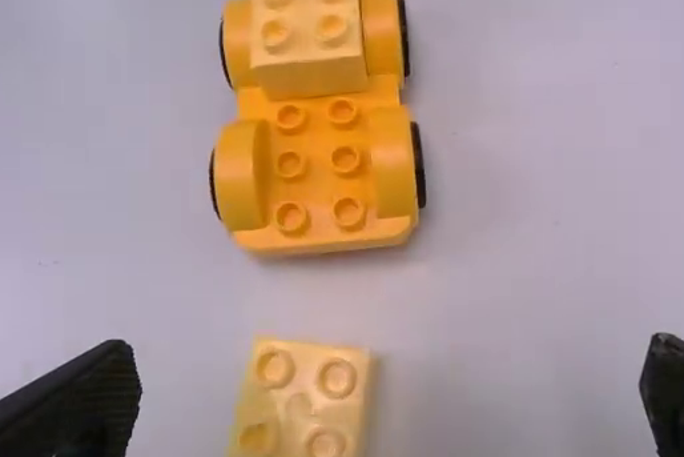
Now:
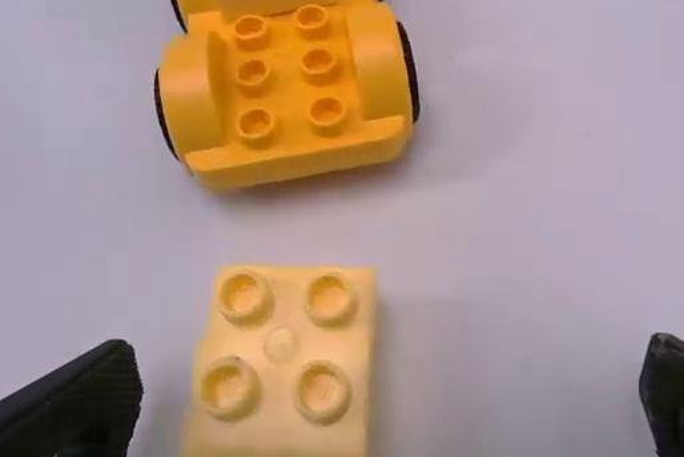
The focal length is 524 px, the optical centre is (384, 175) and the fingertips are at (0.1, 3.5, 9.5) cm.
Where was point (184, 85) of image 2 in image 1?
[233, 173]
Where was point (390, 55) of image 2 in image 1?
[402, 162]
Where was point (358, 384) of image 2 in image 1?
[351, 444]
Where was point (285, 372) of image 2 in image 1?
[299, 429]
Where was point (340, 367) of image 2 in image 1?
[339, 431]
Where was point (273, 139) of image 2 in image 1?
[303, 230]
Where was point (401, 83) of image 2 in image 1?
[409, 189]
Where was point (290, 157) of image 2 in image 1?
[317, 244]
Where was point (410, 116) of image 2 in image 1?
[416, 211]
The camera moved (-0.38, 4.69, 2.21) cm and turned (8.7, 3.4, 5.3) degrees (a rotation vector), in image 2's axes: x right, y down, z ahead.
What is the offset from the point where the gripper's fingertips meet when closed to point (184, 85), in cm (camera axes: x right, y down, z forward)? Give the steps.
Match in image 1: (233, 173)
Lens distortion: small
Corrected for the turn = (233, 173) rotated by (-8.7, -3.4, -5.3) degrees = (201, 270)
Shift in y = 270 - 85 = 185 px
Pixels from centre = 270 - 175 = 95 px
Depth = (focal length * move down - pixels from centre * move ahead) / shift = (524 * 4.69 - 95 * 2.21) / 185 = (2457.56 - 209.95) / 185 = 2247.61 / 185 = 12.1 cm
Right of the camera = (x - centre x) * depth / focal length = (184 - 384) * 12.1 / 524 = -4.6 cm
Down from the camera = (y - centre y) * depth / focal length = (85 - 175) * 12.1 / 524 = -2.1 cm
From the fingertips = (right, down, depth) - fingertips = (-4.6, -2.1, 12.1) - (0.1, 3.5, 9.5) = (-4.7, -5.6, 2.6) cm
Is that point where the fingertips would close? no
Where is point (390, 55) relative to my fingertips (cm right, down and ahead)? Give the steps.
Match in image 1: (402, 162)
Lens distortion: small
Corrected for the turn = (402, 162) rotated by (-8.7, -3.4, -5.3) degrees = (373, 242)
Shift in y = 242 - 55 = 187 px
Pixels from centre = 242 - 175 = 67 px
Depth = (focal length * move down - pixels from centre * move ahead) / shift = (524 * 4.69 - 67 * 2.21) / 187 = (2457.56 - 148.07) / 187 = 2309.49 / 187 = 12.4 cm
Right of the camera = (x - centre x) * depth / focal length = (390 - 384) * 12.4 / 524 = 0.1 cm
Down from the camera = (y - centre y) * depth / focal length = (55 - 175) * 12.4 / 524 = -2.8 cm
From the fingertips = (right, down, depth) - fingertips = (0.1, -2.8, 12.4) - (0.1, 3.5, 9.5) = (0.0, -6.3, 2.9) cm
Is that point where the fingertips would close? no
